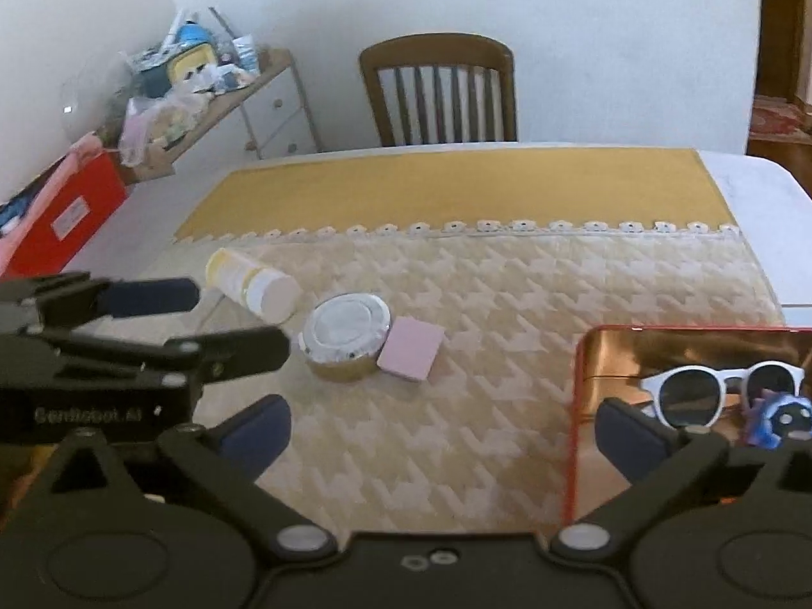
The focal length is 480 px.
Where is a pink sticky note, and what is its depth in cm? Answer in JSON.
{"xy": [414, 342], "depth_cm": 34.3}
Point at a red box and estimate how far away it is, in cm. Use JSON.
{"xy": [94, 192], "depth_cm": 64.0}
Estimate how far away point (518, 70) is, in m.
1.134
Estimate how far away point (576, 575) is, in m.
0.050
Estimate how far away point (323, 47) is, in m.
1.150
